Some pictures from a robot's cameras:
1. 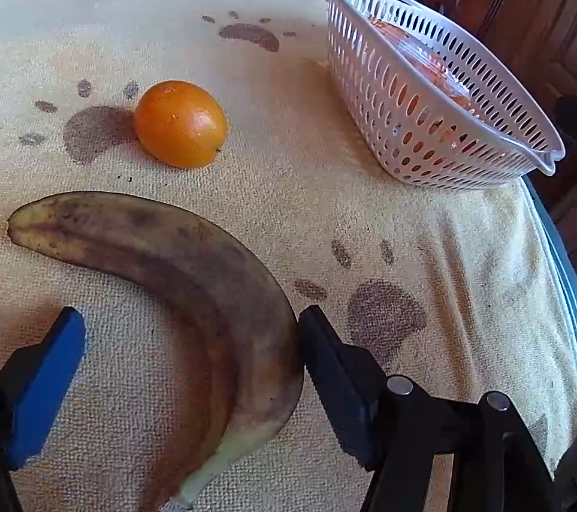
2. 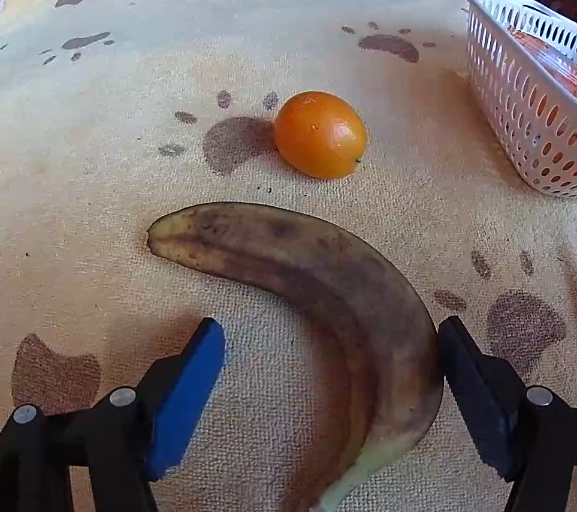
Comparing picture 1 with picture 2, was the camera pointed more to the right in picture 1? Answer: Yes.
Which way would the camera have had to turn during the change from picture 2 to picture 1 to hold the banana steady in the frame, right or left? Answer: Left.
